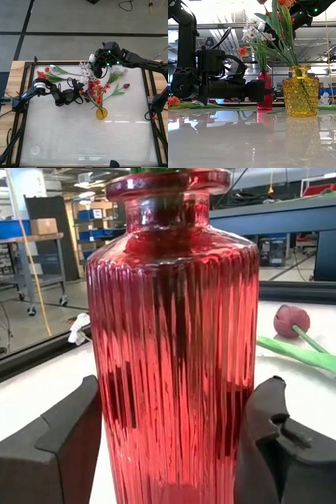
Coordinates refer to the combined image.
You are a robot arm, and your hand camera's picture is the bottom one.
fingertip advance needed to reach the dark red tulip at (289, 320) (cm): 19.1
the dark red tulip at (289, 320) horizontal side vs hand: right
